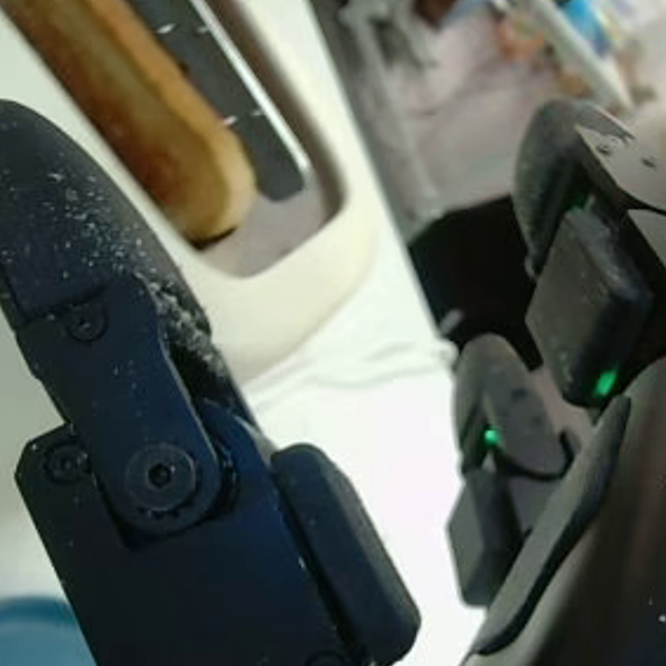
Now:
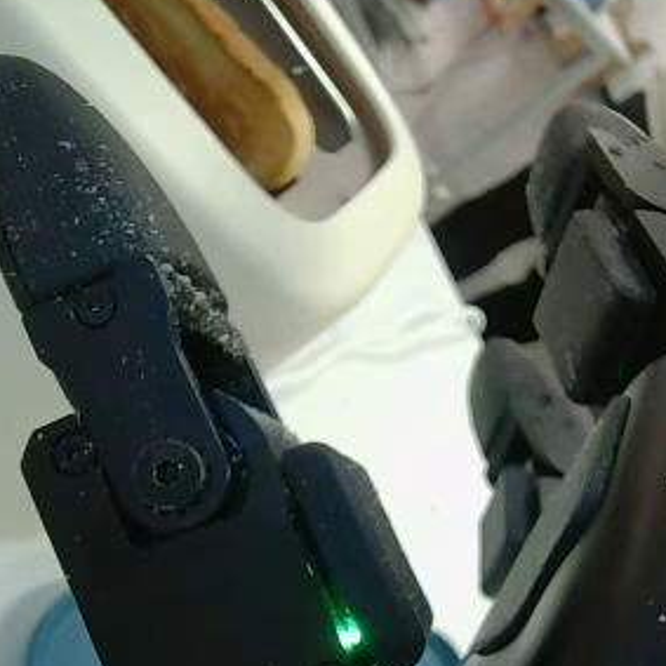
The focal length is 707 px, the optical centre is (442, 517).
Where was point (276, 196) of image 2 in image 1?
[204, 248]
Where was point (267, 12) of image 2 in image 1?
[223, 54]
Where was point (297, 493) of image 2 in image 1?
on the gripper
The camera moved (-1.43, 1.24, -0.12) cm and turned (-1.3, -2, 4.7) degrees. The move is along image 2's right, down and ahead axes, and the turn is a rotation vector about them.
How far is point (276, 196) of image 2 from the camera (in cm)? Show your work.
Match in image 1: (204, 248)
Lens distortion: small
With the camera's turn undone = (204, 248) rotated by (1.3, 2, -4.7) degrees = (208, 252)
Parallax in x = 208 − 276 = -68 px
Pixels from centre = 208 − 442 = -234 px
Depth = (focal length × move right − pixels from centre × move ahead) / parallax = (707 × (-1.43) − (-234) × (-0.12)) / (-68) = (-1011.01 − 28.08) / (-68) = -1039.09 / (-68) = 15.3 cm
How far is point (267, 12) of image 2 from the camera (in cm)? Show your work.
Match in image 1: (223, 54)
Lens distortion: small
With the camera's turn undone = (223, 54) rotated by (1.3, 2, -4.7) degrees = (209, 55)
Parallax in x = 209 − 267 = -58 px
Pixels from centre = 209 − 442 = -233 px
Depth = (focal length × move right − pixels from centre × move ahead) / parallax = (707 × (-1.43) − (-233) × (-0.12)) / (-58) = (-1011.01 − 27.96) / (-58) = -1038.97 / (-58) = 17.9 cm
